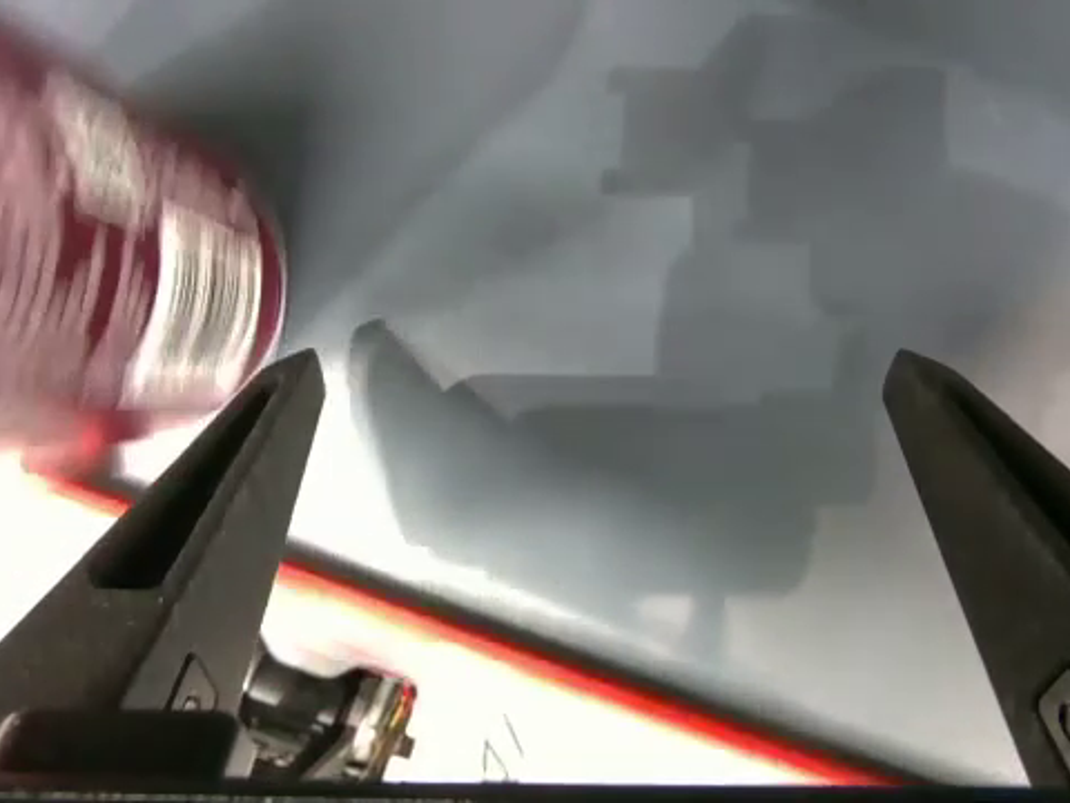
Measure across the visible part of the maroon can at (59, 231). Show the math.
Real span ≈ 5.2 cm
Edges: (59, 61), (59, 444)
Apparent span = 444 − 61 = 383 px
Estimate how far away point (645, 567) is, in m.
0.151
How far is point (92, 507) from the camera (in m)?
0.161
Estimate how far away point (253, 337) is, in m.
0.144
